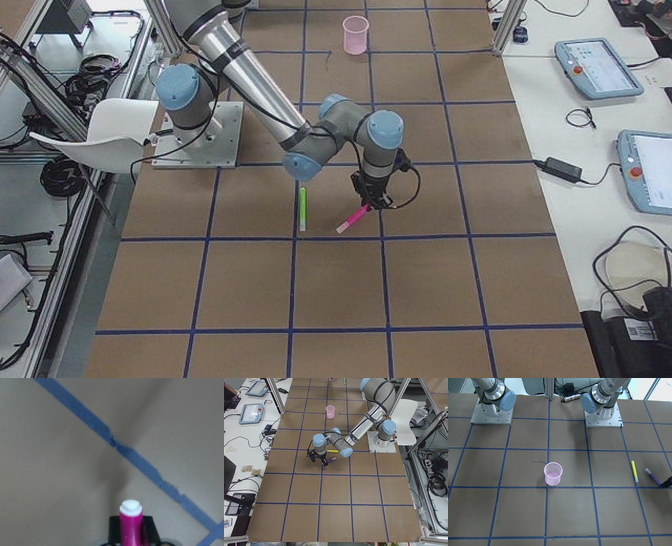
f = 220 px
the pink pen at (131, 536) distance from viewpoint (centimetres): 13.0
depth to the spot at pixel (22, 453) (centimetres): 17.4
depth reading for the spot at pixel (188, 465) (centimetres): 18.1
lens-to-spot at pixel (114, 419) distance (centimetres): 16.8
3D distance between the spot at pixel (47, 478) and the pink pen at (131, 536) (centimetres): 8.7
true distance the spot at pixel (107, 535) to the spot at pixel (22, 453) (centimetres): 10.2
